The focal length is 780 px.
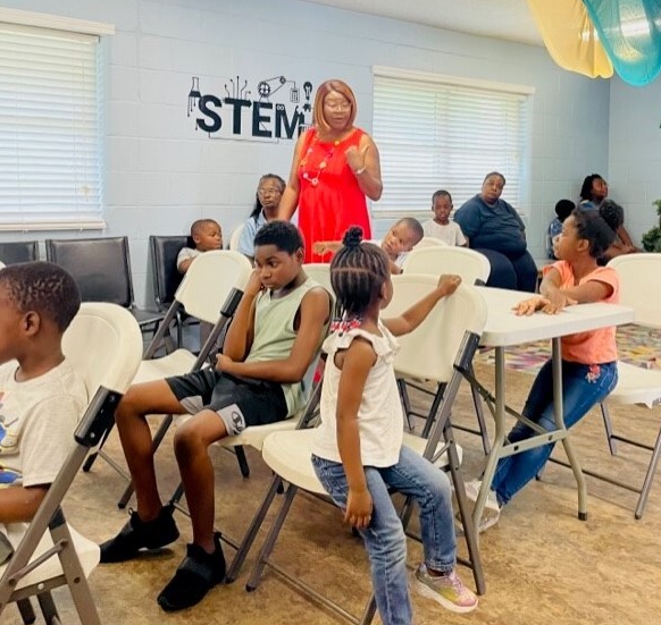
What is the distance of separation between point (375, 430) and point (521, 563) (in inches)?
32.3

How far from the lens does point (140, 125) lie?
4712mm

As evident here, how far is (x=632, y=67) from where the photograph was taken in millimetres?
3881

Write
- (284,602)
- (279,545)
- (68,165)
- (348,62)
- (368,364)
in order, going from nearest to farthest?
(368,364)
(284,602)
(279,545)
(68,165)
(348,62)

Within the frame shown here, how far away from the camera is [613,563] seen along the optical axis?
219 cm

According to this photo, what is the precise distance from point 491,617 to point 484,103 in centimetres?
553

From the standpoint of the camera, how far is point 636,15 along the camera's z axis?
11.9 ft

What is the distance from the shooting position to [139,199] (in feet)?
15.6

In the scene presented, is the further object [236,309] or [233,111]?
[233,111]

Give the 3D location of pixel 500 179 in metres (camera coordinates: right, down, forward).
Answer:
(1.28, -1.00, 5.84)

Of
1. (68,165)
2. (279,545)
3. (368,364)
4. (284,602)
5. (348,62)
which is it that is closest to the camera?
(368,364)

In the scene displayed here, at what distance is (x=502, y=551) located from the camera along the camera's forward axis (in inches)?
88.8

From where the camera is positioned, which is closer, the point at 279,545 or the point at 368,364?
the point at 368,364

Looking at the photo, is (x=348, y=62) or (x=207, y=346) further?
(x=348, y=62)

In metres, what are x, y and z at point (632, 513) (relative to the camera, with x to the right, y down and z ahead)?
(1.00, 0.66, 2.56)

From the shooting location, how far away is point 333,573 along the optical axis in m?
2.13

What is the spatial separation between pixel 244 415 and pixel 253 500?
0.67 metres

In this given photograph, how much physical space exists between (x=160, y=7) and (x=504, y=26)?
282 cm

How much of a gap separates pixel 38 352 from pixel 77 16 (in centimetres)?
358

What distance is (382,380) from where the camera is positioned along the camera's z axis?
1.66 m

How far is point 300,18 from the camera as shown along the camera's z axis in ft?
17.3

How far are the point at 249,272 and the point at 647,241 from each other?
596 centimetres

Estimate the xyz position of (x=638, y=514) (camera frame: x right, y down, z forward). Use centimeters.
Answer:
(100, 66, 252)
